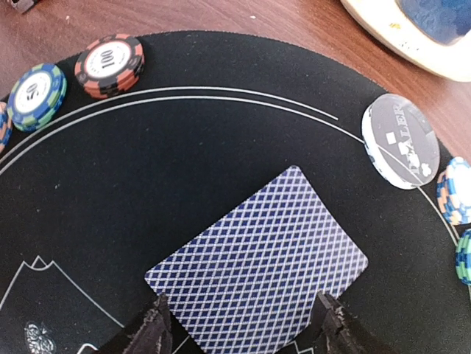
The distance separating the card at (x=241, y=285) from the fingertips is 10 mm.
